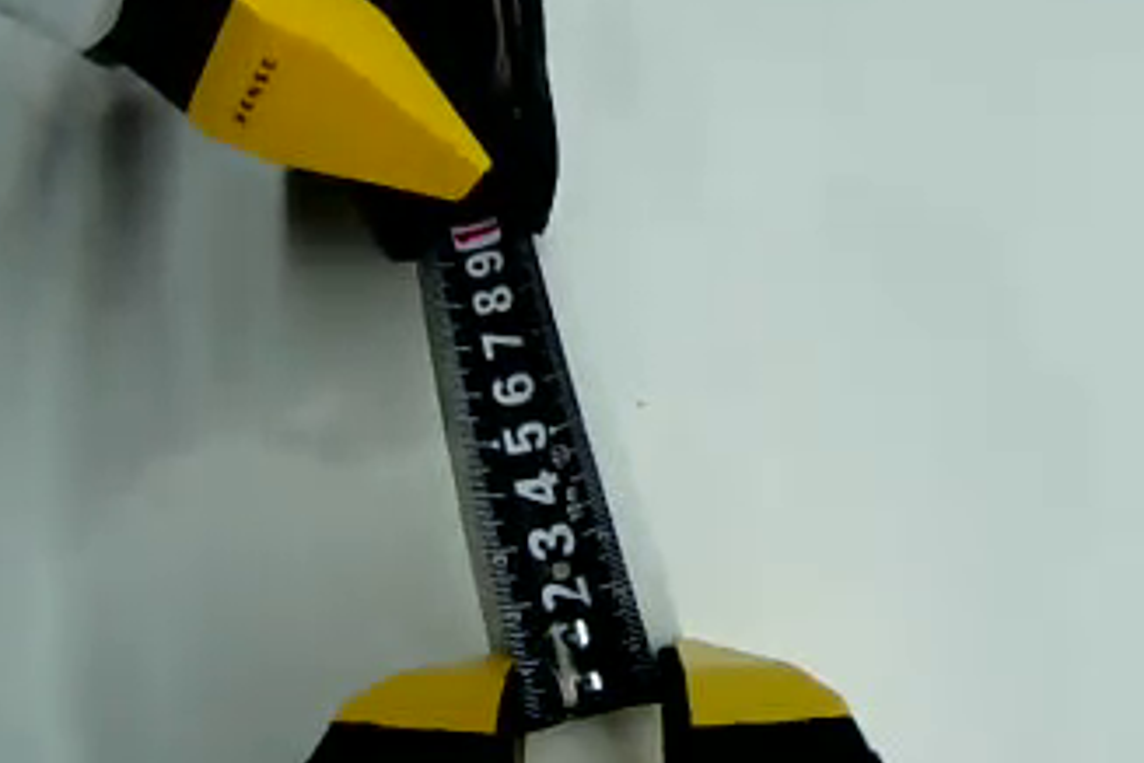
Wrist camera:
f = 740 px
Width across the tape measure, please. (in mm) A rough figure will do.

about 23 mm

